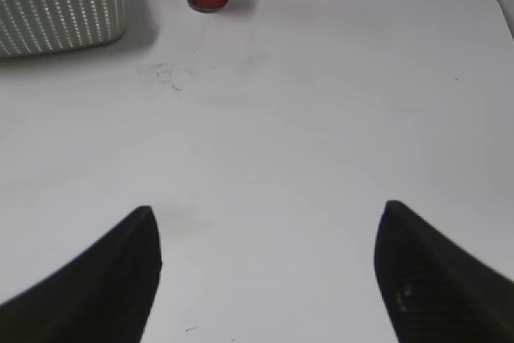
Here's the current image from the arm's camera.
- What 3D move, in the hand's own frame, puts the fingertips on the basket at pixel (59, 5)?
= left: 20.1cm, up: 3.1cm, forward: 34.5cm
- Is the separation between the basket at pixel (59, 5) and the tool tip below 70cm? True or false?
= true
